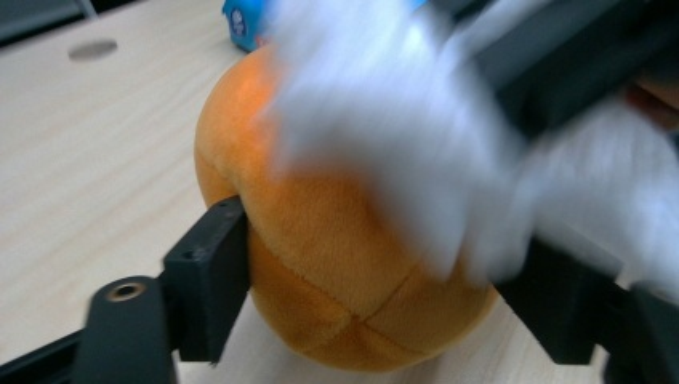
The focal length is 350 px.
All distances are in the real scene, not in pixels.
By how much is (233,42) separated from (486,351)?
14.19 inches

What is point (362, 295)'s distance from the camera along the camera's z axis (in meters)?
0.084

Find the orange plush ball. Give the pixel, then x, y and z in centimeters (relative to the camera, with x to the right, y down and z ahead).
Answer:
[337, 264], at (-0.1, 1.8, 8.6)

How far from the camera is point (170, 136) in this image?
27.0 cm

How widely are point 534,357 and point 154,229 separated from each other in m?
0.213

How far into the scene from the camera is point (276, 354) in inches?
6.24

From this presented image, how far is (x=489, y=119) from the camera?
0.173 feet

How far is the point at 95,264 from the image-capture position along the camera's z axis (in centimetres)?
19.4

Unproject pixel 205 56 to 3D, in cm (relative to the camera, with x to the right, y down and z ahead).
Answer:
(-13.9, -14.1, 36.0)

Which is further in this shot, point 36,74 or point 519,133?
point 36,74

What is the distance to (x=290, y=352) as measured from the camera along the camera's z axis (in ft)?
0.519

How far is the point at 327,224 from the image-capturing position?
90 millimetres

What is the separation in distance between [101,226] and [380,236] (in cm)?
20.6

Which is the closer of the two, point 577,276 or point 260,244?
point 577,276

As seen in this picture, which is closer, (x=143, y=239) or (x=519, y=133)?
(x=519, y=133)

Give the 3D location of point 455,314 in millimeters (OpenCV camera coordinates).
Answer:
(33, 35, 99)

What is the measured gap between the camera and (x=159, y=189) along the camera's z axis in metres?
0.232

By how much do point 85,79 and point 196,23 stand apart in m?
0.150
